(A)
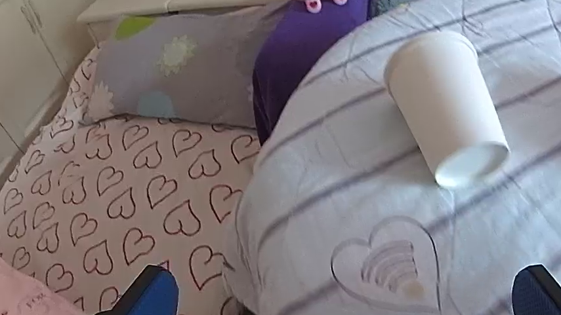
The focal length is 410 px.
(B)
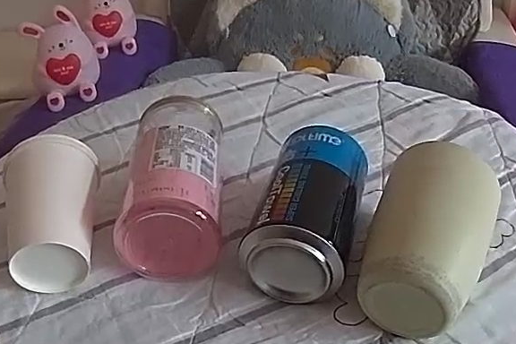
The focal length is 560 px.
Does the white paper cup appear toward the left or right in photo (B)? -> left
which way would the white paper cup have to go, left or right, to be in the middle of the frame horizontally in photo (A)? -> left
